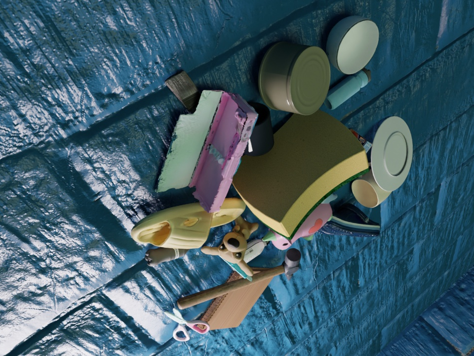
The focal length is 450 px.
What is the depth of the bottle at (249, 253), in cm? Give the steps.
Edge pixels: (232, 269), (263, 240)
True size ≈ 10.7 cm
Size in pixels = sqrt((263 - 232)^2 + (269 - 240)^2) = 42 px
Depth = focal length * true size / size in pixels = 450 * 10.7 / 42 = 114.6 cm
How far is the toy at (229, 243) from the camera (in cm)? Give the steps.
Edge pixels: (201, 248), (253, 274)
True size ≈ 13.5 cm
Size in pixels = sqrt((253 - 201)^2 + (274 - 248)^2) = 58 px
Depth = focal length * true size / size in pixels = 450 * 13.5 / 58 = 104.7 cm
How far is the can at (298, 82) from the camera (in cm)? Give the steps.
Edge pixels: (293, 43), (293, 113)
True size ≈ 13.0 cm
Size in pixels = 113 - 43 = 70 px
Depth = focal length * true size / size in pixels = 450 * 13.0 / 70 = 83.6 cm
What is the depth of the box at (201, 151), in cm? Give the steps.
Edge pixels: (237, 94), (195, 197)
True size ≈ 20.0 cm
Size in pixels = sqrt((237 - 195)^2 + (197 - 94)^2) = 111 px
Depth = focal length * true size / size in pixels = 450 * 20.0 / 111 = 81.1 cm
